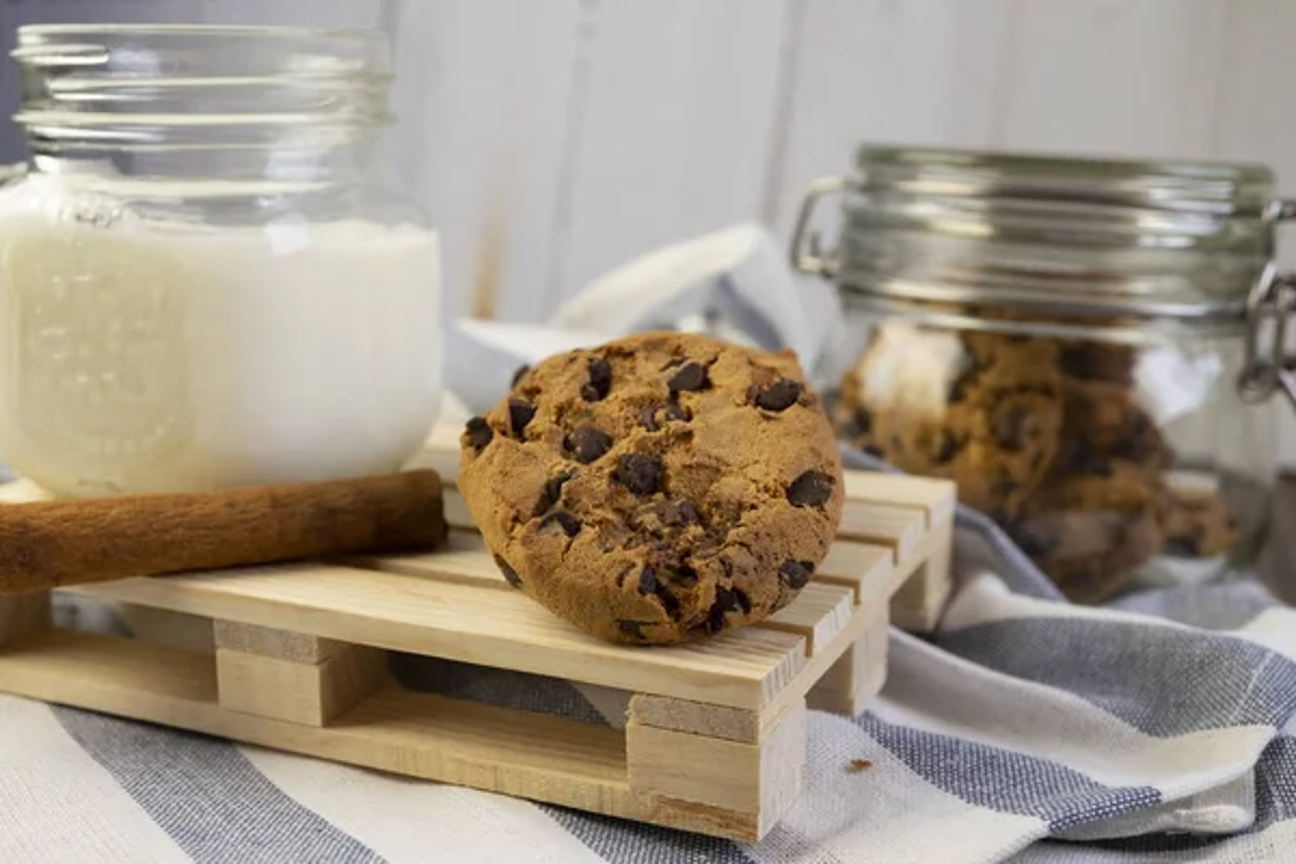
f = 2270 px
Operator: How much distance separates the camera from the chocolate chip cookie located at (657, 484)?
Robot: 36.5cm
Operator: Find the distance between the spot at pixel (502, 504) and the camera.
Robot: 36.6cm
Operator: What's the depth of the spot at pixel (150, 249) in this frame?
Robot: 39.2cm
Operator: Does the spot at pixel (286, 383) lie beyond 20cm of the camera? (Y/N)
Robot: Y
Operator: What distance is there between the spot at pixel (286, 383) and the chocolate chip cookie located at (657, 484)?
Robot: 7.8cm
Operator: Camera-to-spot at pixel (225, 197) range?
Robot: 40.7cm
